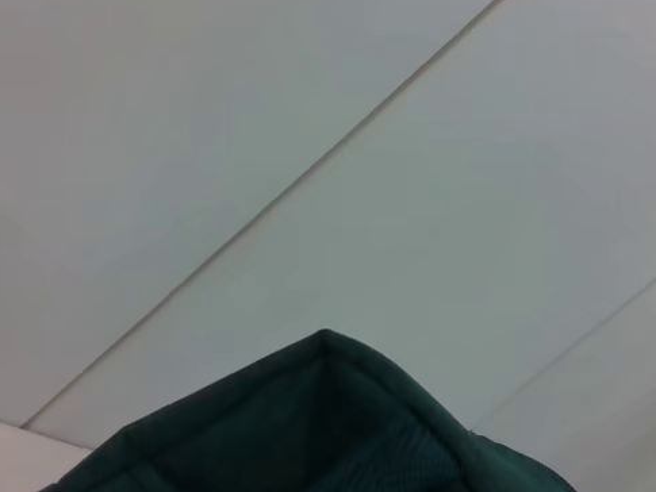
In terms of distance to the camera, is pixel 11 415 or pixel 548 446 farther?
pixel 548 446

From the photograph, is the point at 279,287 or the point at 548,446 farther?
the point at 548,446

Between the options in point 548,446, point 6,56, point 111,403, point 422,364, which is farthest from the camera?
point 548,446

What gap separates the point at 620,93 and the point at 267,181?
0.23 metres

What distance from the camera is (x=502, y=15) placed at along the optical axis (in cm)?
41.2

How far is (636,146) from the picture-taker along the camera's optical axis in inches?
21.39

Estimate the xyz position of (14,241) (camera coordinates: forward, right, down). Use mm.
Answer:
(362, -136, -2)

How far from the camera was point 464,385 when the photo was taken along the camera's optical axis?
0.65m

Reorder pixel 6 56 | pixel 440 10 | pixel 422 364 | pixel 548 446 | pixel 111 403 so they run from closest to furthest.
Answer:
pixel 6 56 < pixel 440 10 < pixel 111 403 < pixel 422 364 < pixel 548 446

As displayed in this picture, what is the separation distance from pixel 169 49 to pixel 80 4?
0.132 ft

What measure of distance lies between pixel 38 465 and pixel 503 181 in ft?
1.01

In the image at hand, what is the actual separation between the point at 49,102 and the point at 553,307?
429 mm

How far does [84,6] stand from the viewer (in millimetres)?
311

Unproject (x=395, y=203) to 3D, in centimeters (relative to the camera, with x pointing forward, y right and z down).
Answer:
(46.5, 3.8, -2.4)

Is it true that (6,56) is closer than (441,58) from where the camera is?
Yes

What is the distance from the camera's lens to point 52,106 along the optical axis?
13.00 inches

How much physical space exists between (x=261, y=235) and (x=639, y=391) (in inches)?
21.98

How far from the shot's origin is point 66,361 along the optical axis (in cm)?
42.5

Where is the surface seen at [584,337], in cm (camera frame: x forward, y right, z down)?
(69.5, 21.7, 7.7)

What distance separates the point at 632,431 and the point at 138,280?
68.2cm

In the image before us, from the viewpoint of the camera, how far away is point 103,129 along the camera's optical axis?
347 mm

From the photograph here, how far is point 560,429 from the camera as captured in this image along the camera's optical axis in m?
0.80

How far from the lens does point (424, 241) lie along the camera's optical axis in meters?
0.50
